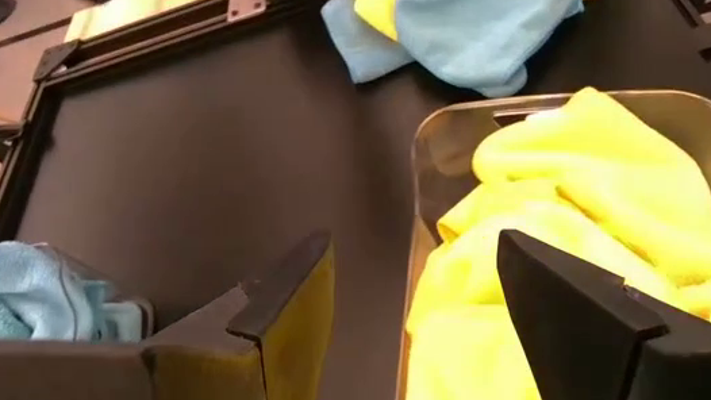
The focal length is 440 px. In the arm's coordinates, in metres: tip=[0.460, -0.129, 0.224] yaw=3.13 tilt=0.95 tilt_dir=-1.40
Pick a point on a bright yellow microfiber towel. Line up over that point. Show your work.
Bright yellow microfiber towel: pixel (592, 184)
Spot straight below the gripper: (457, 344)
Offset right in the picture ~ 0.074 m
Offset up in the picture ~ 0.074 m
Picture right, in the arm's axes = (cos(yaw), sin(yaw)) = (cos(3.13), sin(3.13)) = (-1.000, 0.012)
Picture up, in the arm's axes = (-sin(yaw), cos(yaw)) = (-0.012, -1.000)
Move = offset right * picture right + offset up * picture up = 0.074 * (-1.000, 0.012) + 0.074 * (-0.012, -1.000) = (-0.075, -0.073) m
Goal = tip + move = (0.460, -0.129) + (-0.075, -0.073) = (0.385, -0.202) m
Length of the move = sqrt((-0.075)**2 + (-0.073)**2) = 0.105 m
Lined up already (within 0.02 m)? 0.105 >= 0.02, so no
